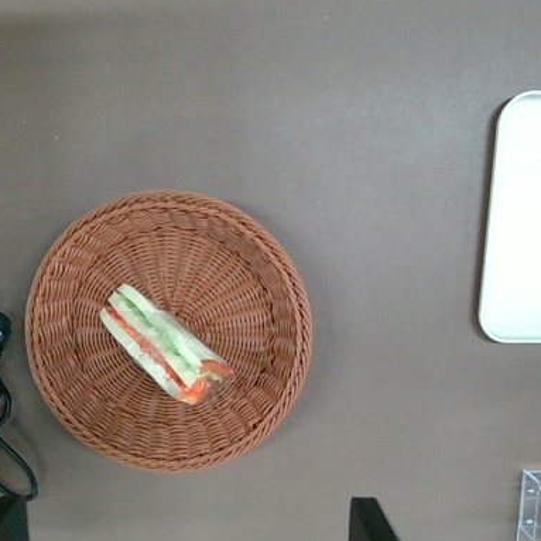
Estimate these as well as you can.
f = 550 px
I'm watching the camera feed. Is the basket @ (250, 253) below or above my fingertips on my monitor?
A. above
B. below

A

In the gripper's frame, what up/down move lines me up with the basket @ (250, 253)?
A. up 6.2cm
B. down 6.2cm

A

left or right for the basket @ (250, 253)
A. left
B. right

B

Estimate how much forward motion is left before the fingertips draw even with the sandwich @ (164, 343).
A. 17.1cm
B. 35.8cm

B

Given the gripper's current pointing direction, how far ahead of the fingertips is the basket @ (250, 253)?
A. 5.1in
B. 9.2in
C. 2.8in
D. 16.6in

D

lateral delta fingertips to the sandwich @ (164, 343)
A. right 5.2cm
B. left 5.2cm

B

